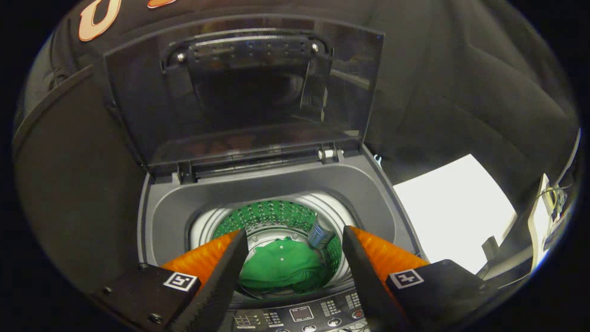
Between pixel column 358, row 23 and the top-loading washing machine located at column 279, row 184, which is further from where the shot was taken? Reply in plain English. It would be pixel column 358, row 23.
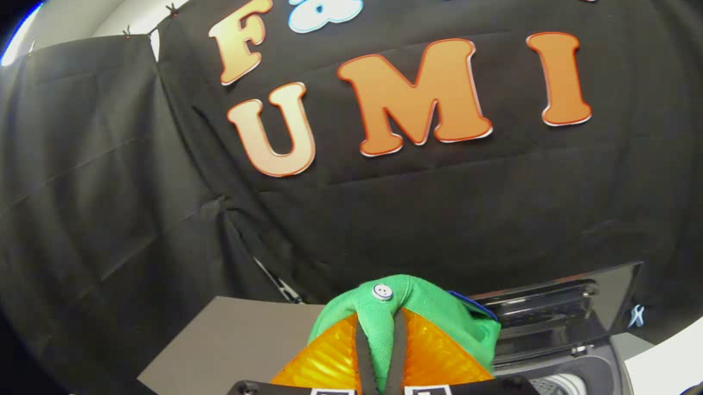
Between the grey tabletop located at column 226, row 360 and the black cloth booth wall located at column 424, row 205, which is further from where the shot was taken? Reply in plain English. It would be the black cloth booth wall.
